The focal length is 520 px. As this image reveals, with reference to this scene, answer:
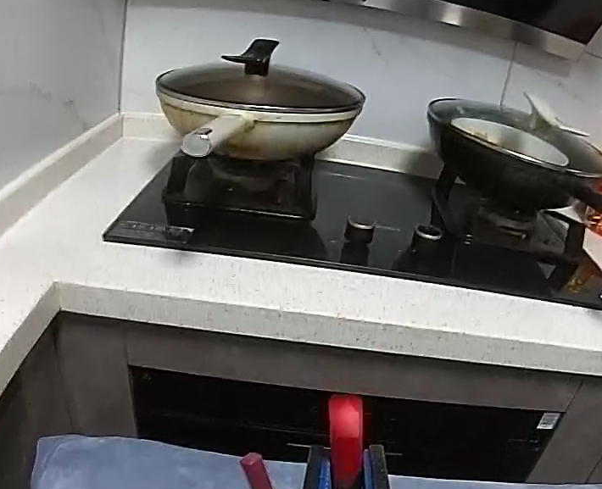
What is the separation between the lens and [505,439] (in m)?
0.657

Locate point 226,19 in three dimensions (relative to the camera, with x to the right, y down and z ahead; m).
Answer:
(-0.154, -0.457, 0.982)

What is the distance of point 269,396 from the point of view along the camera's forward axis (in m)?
0.633

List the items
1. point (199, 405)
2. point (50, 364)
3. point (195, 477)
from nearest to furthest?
point (195, 477) < point (50, 364) < point (199, 405)

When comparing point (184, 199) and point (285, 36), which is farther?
point (285, 36)

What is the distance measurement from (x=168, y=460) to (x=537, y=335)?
443 mm

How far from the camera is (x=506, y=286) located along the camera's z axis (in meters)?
0.664

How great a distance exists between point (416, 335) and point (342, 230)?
228mm

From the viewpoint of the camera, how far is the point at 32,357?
1.702 feet

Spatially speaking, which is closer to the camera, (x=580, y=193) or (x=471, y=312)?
(x=471, y=312)

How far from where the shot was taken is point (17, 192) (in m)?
0.659

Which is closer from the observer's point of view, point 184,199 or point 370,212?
point 184,199

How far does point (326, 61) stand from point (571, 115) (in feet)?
1.774

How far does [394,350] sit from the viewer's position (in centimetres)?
57.4

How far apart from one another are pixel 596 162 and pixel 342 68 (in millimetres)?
522

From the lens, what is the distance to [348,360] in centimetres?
59.7

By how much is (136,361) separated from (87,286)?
12.1 cm

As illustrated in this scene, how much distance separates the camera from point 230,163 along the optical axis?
2.675 feet

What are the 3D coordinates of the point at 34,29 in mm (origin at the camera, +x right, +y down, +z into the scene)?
(-384, -322, 637)

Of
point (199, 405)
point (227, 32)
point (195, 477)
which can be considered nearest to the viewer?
point (195, 477)

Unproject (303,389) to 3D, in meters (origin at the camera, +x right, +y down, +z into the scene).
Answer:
(0.003, 0.177, 0.624)

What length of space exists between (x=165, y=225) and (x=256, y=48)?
0.946 feet

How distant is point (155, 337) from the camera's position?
595 millimetres
